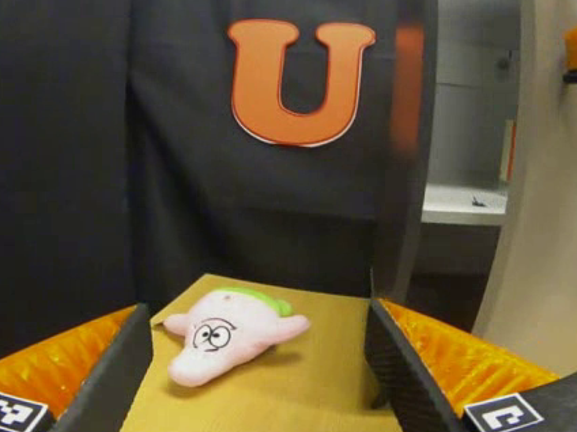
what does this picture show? A gripper's view of a pink cartoon-faced plush toy on a wooden surface, with a dark curtain behind it.
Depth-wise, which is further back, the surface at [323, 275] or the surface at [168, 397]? surface at [323, 275]
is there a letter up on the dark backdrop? Yes, there is.
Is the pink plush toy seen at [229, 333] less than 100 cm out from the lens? Yep
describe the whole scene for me A pink plush toy with a cartoon face and a bit of green is lying on a light wooden surface between two gripper fingers with orange pads. Behind it hangs a dark curtain with a big orange letter U on it. Part of a pale shelf shows on the right.
